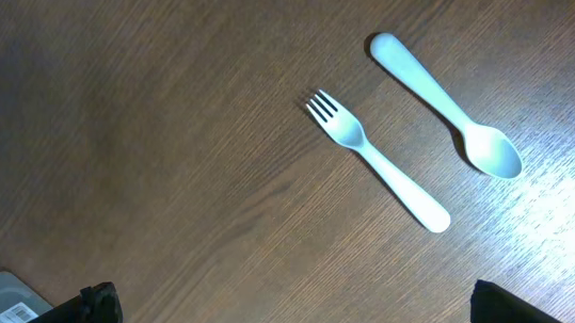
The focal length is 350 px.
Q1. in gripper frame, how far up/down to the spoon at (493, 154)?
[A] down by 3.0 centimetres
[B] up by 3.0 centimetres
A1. A

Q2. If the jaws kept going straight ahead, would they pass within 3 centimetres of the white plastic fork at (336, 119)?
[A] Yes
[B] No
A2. B

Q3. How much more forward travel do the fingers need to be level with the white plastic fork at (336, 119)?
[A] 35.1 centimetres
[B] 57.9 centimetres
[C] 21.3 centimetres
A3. C

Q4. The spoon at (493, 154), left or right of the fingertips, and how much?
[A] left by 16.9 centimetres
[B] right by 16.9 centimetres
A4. B

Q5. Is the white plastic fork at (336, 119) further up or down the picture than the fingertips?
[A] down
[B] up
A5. B

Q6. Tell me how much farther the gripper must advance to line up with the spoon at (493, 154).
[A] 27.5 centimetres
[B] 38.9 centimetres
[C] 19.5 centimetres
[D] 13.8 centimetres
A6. C

